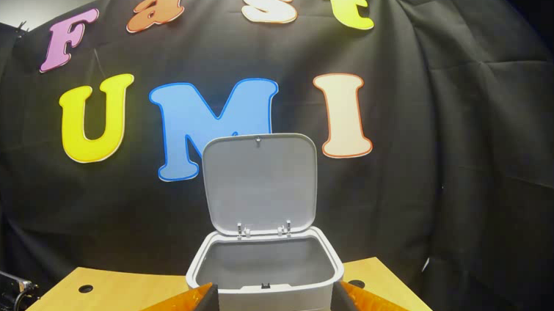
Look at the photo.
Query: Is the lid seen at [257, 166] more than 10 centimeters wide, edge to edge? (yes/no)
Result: Yes.
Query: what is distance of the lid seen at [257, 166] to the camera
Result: 39.4 centimeters.
